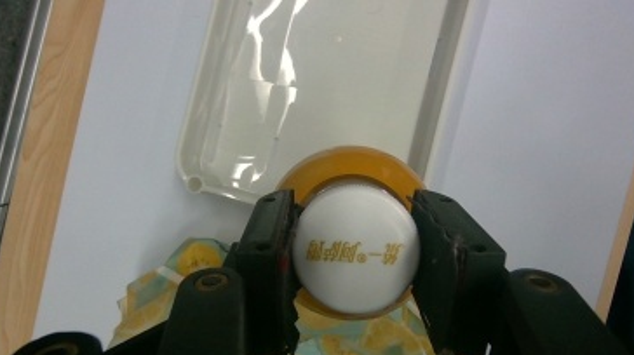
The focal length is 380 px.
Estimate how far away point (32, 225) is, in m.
0.40
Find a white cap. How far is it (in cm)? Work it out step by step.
Pixel: (356, 244)
Opposite edges: (356, 185), (356, 314)
Apparent size = 314 - 185 = 129 px
True size: about 3.2 cm
Distance from the camera = focal length * true size / apparent size = 380 * 3.2 / 129 = 9.4 cm
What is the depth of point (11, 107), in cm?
109.9
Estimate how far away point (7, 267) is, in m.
0.41
